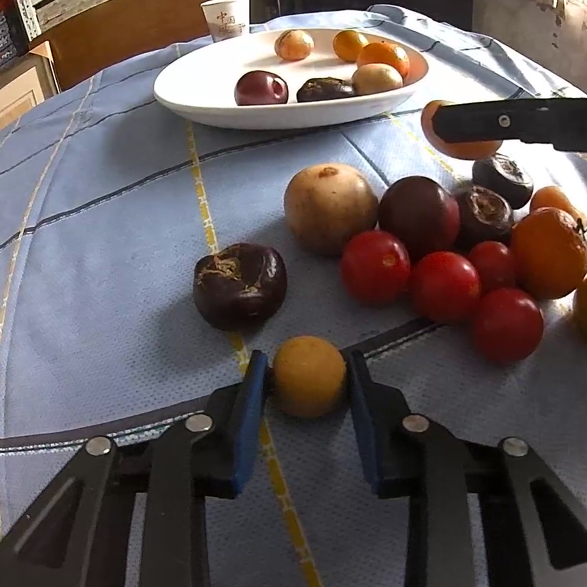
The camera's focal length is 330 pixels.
**With fingers that open to 60 millimeters, is the red tomato at column 375, row 260 too wide for the gripper to close around it?
A: Yes B: No**
B

**Which way does the smooth white plate at column 197, row 84 need to move relative to the camera to reach the red tomato at column 375, row 260, farther or closer?
A: closer B: farther**
A

**The red tomato at column 375, row 260 is the target. Which way does the smooth white plate at column 197, row 84 have to move in the image to reach it, right or left?
A: right B: left**
A

**Toward the smooth white plate at column 197, row 84 in the image: is the red tomato at column 375, row 260 moved up or down?
A: down B: up**
B

